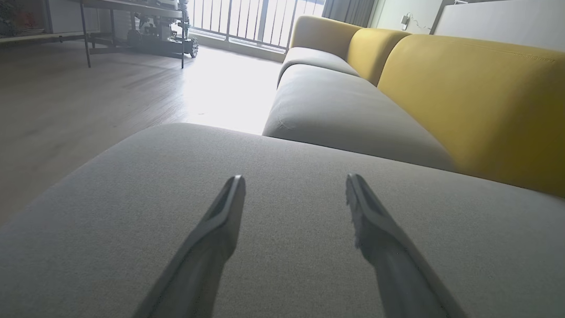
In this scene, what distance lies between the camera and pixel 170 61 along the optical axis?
85.84 inches

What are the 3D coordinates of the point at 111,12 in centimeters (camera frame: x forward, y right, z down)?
(201.8, -140.7, -119.6)

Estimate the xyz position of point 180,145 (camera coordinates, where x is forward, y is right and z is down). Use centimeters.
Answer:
(44.4, -17.5, -2.3)

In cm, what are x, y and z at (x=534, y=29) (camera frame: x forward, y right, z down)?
(82.6, 91.7, -46.9)

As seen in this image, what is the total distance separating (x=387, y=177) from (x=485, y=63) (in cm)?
56.9

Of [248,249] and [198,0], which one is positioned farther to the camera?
[198,0]

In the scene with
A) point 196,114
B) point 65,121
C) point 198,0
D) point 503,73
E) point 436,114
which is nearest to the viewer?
point 503,73

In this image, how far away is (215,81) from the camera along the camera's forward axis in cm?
195.1

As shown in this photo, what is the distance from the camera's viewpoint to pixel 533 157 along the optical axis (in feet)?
1.979

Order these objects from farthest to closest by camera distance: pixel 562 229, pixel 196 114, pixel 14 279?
1. pixel 196 114
2. pixel 562 229
3. pixel 14 279

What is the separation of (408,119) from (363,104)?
0.549 ft

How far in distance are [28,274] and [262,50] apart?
3185mm

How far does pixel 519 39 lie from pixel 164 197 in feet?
4.253

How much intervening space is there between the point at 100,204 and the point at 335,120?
22.95 inches

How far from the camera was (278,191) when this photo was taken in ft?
1.211

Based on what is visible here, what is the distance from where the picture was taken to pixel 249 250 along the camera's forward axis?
0.923 feet

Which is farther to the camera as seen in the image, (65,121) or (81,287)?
(65,121)

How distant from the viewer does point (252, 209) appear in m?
0.331

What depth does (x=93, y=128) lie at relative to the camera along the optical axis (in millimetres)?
1084

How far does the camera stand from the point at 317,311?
24.2 cm

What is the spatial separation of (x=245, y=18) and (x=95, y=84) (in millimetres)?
2177

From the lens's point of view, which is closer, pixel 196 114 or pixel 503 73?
pixel 503 73

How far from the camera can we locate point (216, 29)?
3170 millimetres
